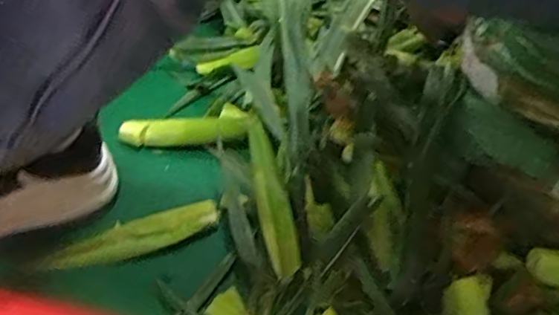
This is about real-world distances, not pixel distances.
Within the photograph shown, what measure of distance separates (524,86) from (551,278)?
0.530ft

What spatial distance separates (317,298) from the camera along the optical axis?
1.453 feet

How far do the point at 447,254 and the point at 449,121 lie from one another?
0.118 m

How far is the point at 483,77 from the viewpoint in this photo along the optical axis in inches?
17.75

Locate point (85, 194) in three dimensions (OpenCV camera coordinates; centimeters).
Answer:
(-19.5, 3.7, 51.5)

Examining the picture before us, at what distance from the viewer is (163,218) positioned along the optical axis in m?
0.527

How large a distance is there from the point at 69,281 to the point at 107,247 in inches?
1.81

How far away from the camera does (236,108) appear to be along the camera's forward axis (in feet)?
2.013

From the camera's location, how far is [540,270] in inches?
16.81

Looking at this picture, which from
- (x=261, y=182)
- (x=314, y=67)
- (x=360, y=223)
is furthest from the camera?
(x=314, y=67)

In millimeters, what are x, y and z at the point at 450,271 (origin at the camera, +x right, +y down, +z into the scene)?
(139, 93, 417)

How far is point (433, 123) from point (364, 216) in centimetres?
10.3

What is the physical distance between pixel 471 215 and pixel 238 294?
0.218m

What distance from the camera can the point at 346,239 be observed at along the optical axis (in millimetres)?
459

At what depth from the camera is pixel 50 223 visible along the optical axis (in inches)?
20.10

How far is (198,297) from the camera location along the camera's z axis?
0.467 metres

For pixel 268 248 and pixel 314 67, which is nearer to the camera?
pixel 268 248

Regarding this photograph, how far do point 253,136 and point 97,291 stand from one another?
0.220m

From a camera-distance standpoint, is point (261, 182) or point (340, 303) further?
point (261, 182)

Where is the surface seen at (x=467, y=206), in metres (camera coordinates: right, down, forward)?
(0.161, 0.042, 0.438)

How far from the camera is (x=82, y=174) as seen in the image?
0.504 metres

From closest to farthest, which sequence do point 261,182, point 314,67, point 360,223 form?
point 360,223 → point 261,182 → point 314,67
